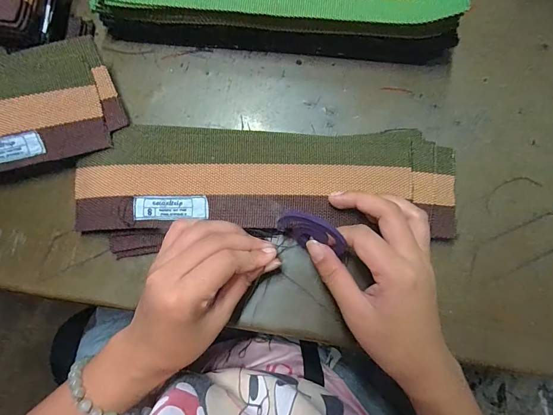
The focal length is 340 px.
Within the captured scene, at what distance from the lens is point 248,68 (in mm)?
314

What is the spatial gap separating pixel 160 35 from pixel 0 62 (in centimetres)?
12.7

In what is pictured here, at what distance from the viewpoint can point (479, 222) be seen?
293mm

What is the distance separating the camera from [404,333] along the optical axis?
222 millimetres

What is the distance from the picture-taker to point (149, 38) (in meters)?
0.311

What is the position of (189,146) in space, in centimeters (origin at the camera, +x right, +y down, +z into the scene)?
(-7.3, -5.1, 28.7)

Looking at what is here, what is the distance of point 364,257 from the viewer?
0.761ft

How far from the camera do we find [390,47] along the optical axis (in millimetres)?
305

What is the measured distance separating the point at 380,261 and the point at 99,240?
0.745 ft

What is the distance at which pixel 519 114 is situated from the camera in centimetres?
30.9

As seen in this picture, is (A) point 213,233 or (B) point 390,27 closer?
(A) point 213,233

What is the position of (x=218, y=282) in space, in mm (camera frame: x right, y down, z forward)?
(-38, 49, 220)

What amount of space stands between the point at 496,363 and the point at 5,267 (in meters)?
0.413

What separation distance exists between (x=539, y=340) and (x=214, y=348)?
30.5 cm

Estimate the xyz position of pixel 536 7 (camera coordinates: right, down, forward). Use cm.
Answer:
(24.5, -18.9, 32.1)

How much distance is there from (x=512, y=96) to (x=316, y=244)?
0.777 ft

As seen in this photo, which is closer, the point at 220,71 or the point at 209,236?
the point at 209,236

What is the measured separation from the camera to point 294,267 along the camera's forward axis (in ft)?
0.929

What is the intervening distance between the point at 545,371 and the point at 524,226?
0.117 metres

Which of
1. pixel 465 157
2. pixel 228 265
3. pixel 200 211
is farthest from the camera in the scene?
pixel 465 157

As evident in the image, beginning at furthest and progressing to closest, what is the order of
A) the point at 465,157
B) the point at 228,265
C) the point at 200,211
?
the point at 465,157
the point at 200,211
the point at 228,265

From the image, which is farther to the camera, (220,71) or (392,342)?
(220,71)

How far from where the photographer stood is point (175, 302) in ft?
0.684
